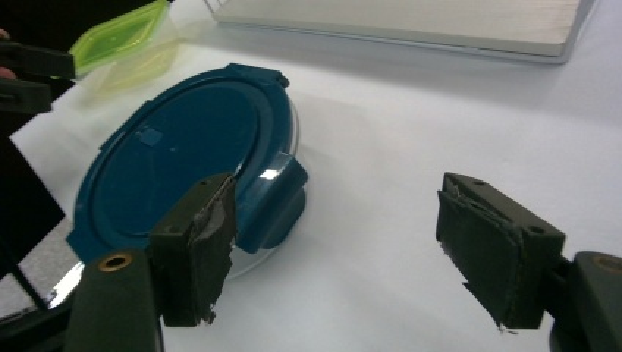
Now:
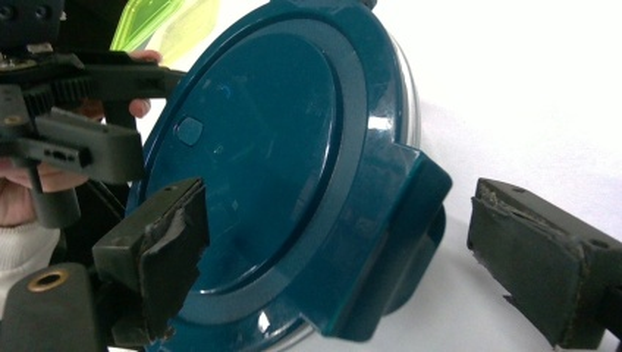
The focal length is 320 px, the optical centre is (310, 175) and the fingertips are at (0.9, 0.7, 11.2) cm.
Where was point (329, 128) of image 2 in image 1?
[249, 144]
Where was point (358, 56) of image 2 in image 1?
[272, 110]
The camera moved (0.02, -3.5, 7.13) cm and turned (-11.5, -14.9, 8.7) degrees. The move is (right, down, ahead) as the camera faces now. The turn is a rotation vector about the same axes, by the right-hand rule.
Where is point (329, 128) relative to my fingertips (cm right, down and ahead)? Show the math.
Same point in image 1: (249, 144)
Lens distortion: small
With the camera's turn undone = (249, 144) rotated by (11.5, 14.9, -8.7) degrees = (323, 82)
Disparity in y = 82 - 128 = -46 px
Pixels from centre = 82 - 175 = -93 px
Depth = (focal length · move down - pixels from centre · move ahead) / disparity = (320 · (-3.5) - (-93) · 7.13) / (-46) = (-1120 - (-663.09)) / (-46) = -456.91 / (-46) = 9.9 cm
Right of the camera = (x - centre x) · depth / focal length = (329 - 310) · 9.9 / 320 = 0.6 cm
Down from the camera = (y - centre y) · depth / focal length = (128 - 175) · 9.9 / 320 = -1.5 cm
Offset = (right, down, depth) - fingertips = (0.6, -1.5, 9.9) - (0.9, 0.7, 11.2) = (-0.3, -2.2, -1.3) cm
Between the fingers? no
